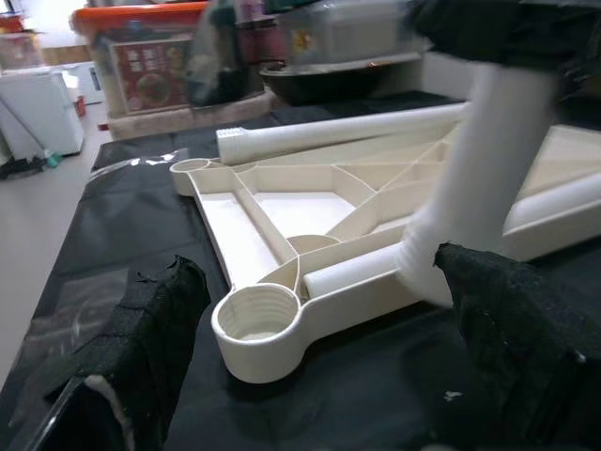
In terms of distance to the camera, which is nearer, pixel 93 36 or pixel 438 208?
pixel 438 208

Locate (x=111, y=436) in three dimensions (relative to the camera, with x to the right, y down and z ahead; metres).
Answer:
(-0.031, 0.034, 0.061)

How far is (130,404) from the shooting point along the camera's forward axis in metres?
0.065

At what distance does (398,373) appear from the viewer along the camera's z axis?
0.710 feet

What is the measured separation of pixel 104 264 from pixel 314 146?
295 millimetres

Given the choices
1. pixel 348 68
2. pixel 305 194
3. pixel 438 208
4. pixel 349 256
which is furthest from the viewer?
pixel 348 68

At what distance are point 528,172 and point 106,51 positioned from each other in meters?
1.125

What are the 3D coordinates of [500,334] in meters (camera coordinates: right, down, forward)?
(0.039, 0.022, 0.076)

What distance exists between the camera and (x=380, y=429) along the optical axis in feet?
0.616

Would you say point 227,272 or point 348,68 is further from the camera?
point 348,68

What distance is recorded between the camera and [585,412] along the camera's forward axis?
2.36 inches

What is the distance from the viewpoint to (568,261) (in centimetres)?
29.1

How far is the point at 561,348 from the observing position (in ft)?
0.196

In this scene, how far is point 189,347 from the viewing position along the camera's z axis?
0.090 meters

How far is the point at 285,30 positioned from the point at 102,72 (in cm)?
50.3

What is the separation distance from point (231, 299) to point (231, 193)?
258 millimetres

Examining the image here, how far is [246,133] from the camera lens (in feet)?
1.616

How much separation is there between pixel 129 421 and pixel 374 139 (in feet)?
1.650

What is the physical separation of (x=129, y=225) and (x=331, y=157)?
26.0 cm

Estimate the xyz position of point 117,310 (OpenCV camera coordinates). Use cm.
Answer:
(-3.7, 1.7, 7.5)

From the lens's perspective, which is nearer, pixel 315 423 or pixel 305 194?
pixel 315 423

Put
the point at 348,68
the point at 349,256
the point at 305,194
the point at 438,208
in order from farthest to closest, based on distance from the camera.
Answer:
the point at 348,68 → the point at 305,194 → the point at 349,256 → the point at 438,208

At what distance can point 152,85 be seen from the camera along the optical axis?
3.501 feet
